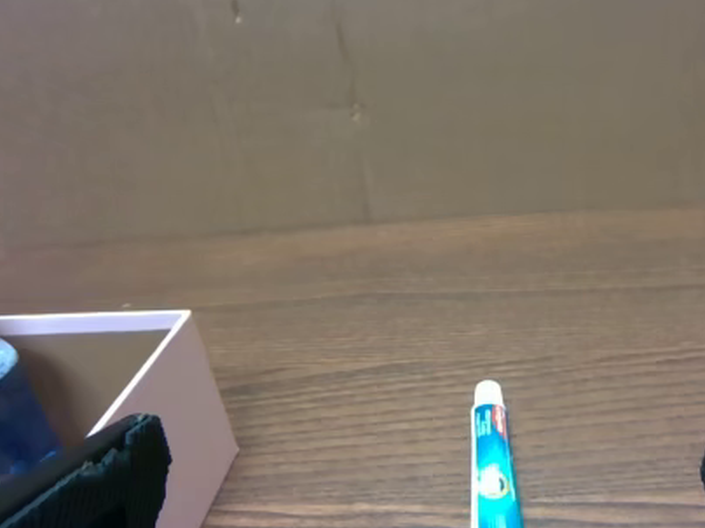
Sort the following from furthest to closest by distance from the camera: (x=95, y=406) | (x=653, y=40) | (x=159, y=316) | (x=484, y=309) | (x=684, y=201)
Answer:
(x=684, y=201)
(x=653, y=40)
(x=484, y=309)
(x=95, y=406)
(x=159, y=316)

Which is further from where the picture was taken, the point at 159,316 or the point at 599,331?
the point at 599,331

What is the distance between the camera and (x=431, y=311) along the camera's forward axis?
469 mm

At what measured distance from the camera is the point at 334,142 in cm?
60.7

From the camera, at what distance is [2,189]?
69.8 centimetres

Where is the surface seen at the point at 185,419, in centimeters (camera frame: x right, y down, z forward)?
(-8.3, 7.9, 30.4)

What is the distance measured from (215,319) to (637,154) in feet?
1.471

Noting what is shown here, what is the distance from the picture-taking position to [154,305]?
55.7 cm

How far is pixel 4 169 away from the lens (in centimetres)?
68.6

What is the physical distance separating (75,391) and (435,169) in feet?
1.279

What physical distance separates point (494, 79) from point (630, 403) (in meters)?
0.345

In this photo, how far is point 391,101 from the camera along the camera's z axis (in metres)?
0.576

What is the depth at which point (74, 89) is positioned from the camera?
627 mm

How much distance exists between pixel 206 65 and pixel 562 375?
45.7cm

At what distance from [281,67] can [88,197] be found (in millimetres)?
281

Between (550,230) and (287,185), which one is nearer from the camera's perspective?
(550,230)

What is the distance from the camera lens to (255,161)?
63.2 centimetres

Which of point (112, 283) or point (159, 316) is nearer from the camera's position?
point (159, 316)

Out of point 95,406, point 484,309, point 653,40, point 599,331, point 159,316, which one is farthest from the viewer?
point 653,40

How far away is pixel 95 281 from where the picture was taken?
2.049 ft

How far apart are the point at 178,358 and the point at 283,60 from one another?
37.4 cm

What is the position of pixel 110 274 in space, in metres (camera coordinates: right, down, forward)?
(-0.250, 0.010, 0.632)

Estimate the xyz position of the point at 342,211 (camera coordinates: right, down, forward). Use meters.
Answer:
(-0.009, -0.059, 0.644)
